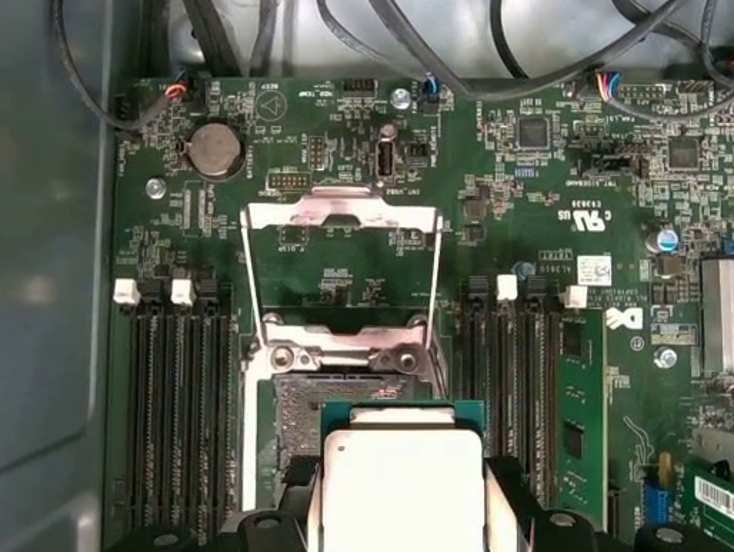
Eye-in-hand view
- Say how far the spot at (664, 142) is from the spot at (589, 381). Give it in cm. Return JSON.
- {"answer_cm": 10.1}
- How far is the spot at (256, 6) away from the spot at (344, 352) in cm? Return JSON.
- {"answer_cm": 15.1}
- Please compute the straight-line distance between the spot at (104, 42) and the spot at (334, 295). Give it in cm. Return JSON.
- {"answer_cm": 13.0}
- How far back from the lens is the spot at (104, 42) in cm? Return JSON.
- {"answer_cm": 21.2}
- Give me the depth of the spot at (334, 295). Give it in cm. Return JSON.
- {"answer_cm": 21.6}
